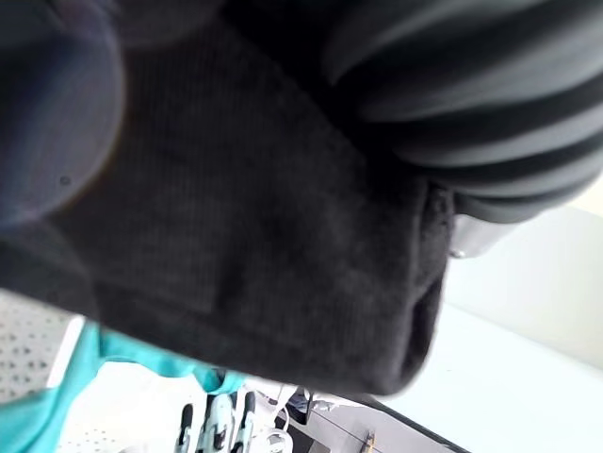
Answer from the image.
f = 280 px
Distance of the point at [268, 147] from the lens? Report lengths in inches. 2.7 inches
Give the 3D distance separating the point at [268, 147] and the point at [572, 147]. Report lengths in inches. 2.7 inches
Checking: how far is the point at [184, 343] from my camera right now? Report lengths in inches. 2.9 inches
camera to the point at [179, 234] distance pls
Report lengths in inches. 2.6 inches
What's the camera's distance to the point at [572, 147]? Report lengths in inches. 2.4 inches
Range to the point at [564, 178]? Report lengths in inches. 2.6 inches
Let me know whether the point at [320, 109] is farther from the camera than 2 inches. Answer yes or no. yes
